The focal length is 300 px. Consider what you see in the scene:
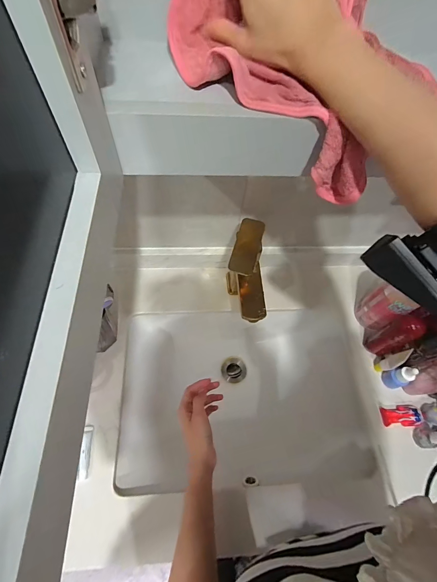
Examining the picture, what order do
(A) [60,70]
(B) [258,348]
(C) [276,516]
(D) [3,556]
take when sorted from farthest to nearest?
1. (B) [258,348]
2. (C) [276,516]
3. (A) [60,70]
4. (D) [3,556]

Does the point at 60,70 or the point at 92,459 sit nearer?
the point at 60,70

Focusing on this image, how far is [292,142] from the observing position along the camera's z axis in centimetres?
27.7

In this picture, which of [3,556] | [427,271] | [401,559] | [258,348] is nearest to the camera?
[3,556]

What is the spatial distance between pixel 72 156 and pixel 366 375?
1.908 feet

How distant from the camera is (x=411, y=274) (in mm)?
224

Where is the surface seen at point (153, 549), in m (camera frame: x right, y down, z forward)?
(-0.096, 0.381, 0.442)

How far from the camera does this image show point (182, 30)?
0.260 m

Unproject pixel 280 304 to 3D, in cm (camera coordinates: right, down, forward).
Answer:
(13.4, 2.8, 65.0)

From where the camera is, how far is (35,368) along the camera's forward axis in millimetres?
152

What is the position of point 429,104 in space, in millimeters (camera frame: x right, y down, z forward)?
(139, -122, 198)

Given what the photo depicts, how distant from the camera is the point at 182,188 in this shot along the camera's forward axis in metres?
0.466

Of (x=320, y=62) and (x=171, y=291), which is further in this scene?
(x=171, y=291)

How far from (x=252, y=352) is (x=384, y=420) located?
296 millimetres

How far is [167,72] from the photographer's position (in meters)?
0.261

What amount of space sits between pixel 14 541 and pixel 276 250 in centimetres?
57.1

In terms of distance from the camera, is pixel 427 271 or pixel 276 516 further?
pixel 276 516

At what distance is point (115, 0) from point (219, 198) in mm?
271

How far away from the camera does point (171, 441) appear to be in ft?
1.872

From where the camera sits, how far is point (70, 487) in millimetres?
166

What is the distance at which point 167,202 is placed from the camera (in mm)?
490

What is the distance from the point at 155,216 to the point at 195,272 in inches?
6.29

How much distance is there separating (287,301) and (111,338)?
0.363 meters
